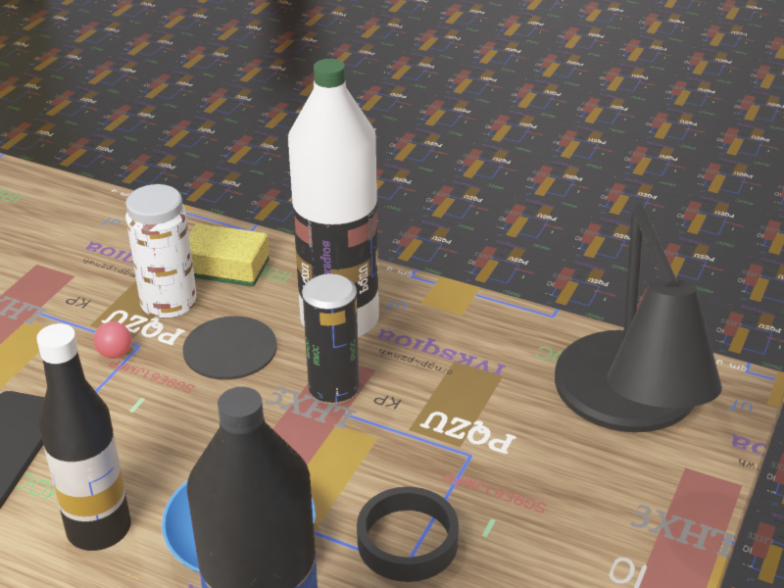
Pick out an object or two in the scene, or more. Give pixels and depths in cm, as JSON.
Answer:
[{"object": "bottle", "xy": [80, 447], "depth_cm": 107.4}]

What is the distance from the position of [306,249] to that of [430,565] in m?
0.373

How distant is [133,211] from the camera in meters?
1.330

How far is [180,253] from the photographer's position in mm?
1367

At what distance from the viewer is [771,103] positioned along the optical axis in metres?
3.428

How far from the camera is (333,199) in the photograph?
1269mm

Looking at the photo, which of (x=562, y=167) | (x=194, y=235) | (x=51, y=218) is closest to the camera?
(x=194, y=235)

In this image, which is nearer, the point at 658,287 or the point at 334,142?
the point at 658,287

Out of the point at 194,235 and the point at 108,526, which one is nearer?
the point at 108,526

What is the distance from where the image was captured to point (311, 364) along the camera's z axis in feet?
4.195

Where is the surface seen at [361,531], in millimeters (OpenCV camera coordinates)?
(-28, 214, 1138)

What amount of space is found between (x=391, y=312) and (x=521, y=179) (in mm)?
1776

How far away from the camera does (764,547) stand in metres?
2.217

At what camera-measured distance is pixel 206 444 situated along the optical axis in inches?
49.60

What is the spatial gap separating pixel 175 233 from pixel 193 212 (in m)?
0.235

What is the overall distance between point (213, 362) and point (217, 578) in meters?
0.463

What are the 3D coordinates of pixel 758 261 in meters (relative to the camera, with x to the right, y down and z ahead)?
(0.829, -0.074, 2.871)

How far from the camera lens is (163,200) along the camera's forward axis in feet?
4.409
